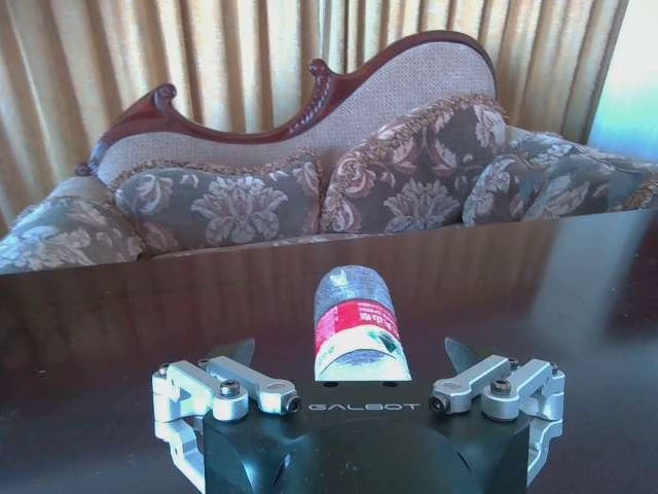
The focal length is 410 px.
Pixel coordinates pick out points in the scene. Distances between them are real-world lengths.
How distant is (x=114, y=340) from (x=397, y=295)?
0.261m

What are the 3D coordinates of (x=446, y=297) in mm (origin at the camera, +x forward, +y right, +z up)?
(405, 116, -46)

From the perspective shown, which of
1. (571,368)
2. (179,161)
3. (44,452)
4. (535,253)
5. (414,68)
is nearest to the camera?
(44,452)

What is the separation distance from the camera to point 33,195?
76.46 inches

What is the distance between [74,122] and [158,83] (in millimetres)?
439

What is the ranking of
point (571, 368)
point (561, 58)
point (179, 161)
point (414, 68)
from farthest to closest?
1. point (561, 58)
2. point (414, 68)
3. point (179, 161)
4. point (571, 368)

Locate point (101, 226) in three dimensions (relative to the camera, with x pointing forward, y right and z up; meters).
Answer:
(1.162, -0.661, 0.073)

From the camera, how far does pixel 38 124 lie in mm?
1844

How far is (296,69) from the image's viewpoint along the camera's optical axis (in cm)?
197.8

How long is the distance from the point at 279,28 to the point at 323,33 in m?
0.217

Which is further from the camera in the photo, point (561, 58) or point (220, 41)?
point (561, 58)

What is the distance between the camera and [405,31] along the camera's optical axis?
2.081 m

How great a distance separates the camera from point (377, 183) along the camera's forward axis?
1442 mm

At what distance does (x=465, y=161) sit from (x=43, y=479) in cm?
151.0

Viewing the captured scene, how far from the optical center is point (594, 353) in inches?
13.23

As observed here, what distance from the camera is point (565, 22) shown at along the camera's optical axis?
90.68 inches

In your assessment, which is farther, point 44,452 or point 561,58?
point 561,58

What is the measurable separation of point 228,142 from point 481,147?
3.110 feet

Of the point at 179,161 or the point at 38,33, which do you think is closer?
the point at 179,161

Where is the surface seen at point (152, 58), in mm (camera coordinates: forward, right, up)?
(1826, -807, 881)

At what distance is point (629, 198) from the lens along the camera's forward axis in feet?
3.312

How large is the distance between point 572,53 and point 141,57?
2361 millimetres

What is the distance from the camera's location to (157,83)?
1866 millimetres
